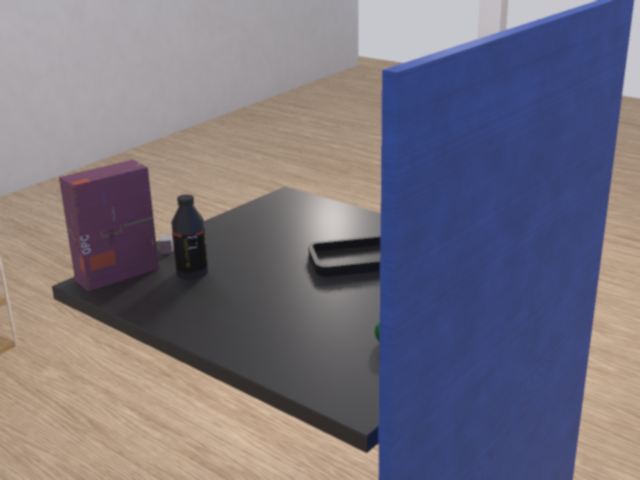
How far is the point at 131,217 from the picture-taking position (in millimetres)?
1529

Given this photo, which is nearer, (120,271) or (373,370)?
(373,370)

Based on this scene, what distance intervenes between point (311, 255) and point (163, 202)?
102.08 inches

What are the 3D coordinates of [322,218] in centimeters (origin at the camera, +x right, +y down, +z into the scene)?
(0.5, -4.6, 180.8)

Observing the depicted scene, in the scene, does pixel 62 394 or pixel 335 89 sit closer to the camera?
pixel 62 394

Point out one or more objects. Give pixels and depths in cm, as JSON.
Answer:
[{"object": "bottle", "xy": [189, 240], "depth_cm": 152.4}]

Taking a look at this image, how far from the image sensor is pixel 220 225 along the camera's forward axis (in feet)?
5.857

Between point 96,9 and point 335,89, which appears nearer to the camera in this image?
point 96,9

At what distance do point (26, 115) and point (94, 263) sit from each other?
2973 mm

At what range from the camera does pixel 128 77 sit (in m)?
4.715

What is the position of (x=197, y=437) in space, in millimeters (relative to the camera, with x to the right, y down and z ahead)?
(-349, 562, 2409)

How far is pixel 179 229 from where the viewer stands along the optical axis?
151.7 cm

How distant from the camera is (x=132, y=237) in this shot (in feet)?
5.065

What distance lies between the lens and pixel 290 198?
1919 millimetres

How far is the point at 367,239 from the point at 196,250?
1.121 feet

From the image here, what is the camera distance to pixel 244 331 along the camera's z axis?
1.382m

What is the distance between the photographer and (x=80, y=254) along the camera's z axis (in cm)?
150.0

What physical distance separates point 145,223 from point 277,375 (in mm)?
451
